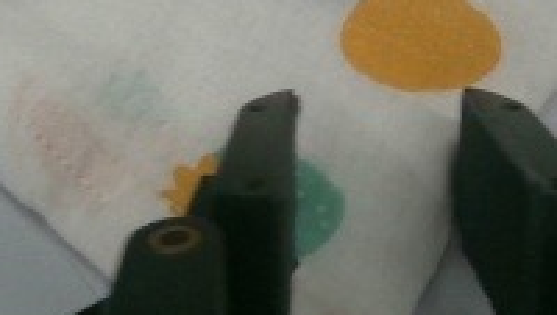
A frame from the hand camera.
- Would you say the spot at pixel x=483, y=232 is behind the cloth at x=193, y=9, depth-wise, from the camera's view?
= No.
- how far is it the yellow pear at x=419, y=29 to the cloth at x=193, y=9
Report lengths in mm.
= 48
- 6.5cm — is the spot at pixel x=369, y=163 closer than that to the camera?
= No.
